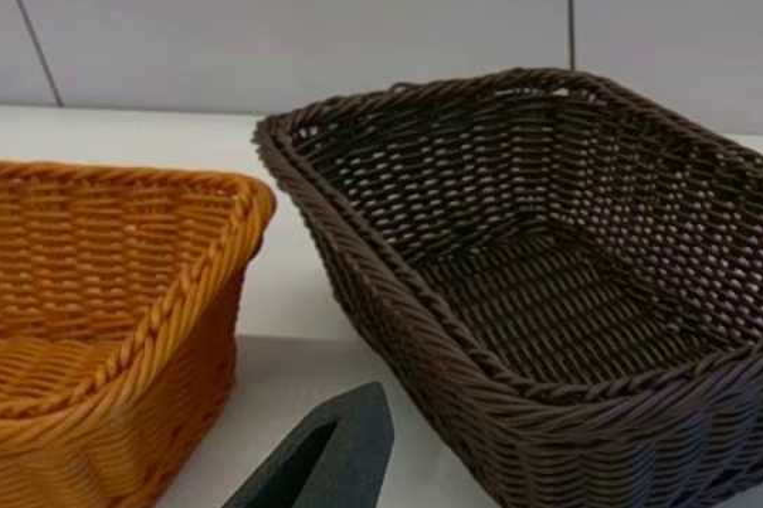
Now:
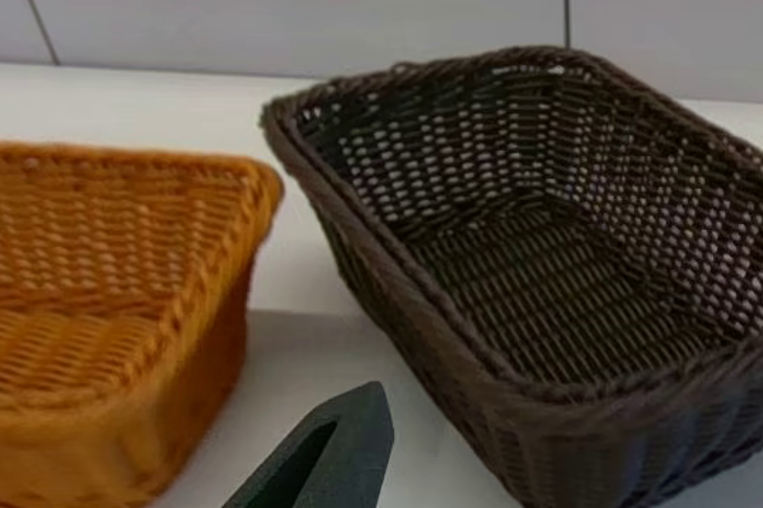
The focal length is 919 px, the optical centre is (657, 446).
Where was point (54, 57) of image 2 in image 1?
[57, 98]
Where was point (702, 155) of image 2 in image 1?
[711, 168]
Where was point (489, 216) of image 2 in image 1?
[491, 241]
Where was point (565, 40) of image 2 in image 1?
[569, 64]
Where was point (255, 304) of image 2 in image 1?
[245, 329]
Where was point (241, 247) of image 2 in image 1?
[227, 258]
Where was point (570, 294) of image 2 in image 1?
[575, 315]
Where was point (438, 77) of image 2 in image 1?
[439, 97]
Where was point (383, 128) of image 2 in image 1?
[382, 149]
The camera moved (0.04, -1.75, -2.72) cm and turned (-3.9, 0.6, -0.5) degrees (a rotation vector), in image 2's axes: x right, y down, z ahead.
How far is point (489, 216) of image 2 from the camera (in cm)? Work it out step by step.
Same point in image 1: (491, 241)
Lens distortion: small
Corrected for the turn = (491, 241) rotated by (3.9, -0.6, 0.5) degrees = (480, 172)
Parallax in y = 172 - 216 = -44 px
Pixels from centre = 172 - 446 = -274 px
Depth = (focal length · move down - pixels from centre · move ahead) / parallax = (919 · (-1.75) - (-274) · (-2.72)) / (-44) = (-1608.25 - 745.28) / (-44) = -2353.53 / (-44) = 53.5 cm
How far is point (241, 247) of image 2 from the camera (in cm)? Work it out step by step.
Same point in image 1: (227, 258)
Lens distortion: small
Corrected for the turn = (227, 258) rotated by (3.9, -0.6, 0.5) degrees = (210, 187)
Parallax in y = 187 - 247 = -60 px
Pixels from centre = 187 - 446 = -259 px
Depth = (focal length · move down - pixels from centre · move ahead) / parallax = (919 · (-1.75) - (-259) · (-2.72)) / (-60) = (-1608.25 - 704.48) / (-60) = -2312.73 / (-60) = 38.5 cm
